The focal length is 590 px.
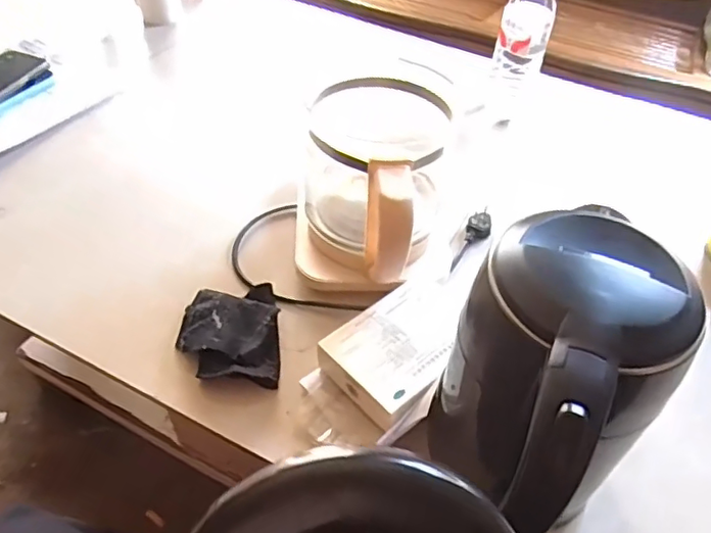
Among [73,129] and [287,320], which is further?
[73,129]

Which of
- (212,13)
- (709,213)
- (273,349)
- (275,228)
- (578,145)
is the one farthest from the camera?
(212,13)

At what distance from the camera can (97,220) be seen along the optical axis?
2.357 feet

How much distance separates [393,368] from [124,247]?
0.36m

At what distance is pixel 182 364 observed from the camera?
0.57m

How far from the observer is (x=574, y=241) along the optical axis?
14.71 inches

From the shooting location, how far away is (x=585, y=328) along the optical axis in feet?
1.06

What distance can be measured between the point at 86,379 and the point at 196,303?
0.45 m

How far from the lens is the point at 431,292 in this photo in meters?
0.59

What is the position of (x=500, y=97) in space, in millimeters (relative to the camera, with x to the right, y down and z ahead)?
(227, -265, 926)

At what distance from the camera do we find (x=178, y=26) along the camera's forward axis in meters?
1.06

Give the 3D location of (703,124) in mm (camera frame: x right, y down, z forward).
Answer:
(482, -197, 811)

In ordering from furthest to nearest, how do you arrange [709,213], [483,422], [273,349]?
1. [709,213]
2. [273,349]
3. [483,422]

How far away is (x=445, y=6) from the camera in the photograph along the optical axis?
1.52 meters

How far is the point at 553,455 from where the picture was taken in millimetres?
303

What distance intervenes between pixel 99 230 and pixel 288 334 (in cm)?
28.2

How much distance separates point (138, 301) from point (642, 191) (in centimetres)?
68.0

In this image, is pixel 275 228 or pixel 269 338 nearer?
pixel 269 338

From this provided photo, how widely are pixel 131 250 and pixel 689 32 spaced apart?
1.61 meters

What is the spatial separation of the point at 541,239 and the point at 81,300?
0.50m

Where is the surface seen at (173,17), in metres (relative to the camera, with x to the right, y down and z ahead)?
(-0.323, -0.441, 1.058)

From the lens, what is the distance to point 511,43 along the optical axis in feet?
2.70
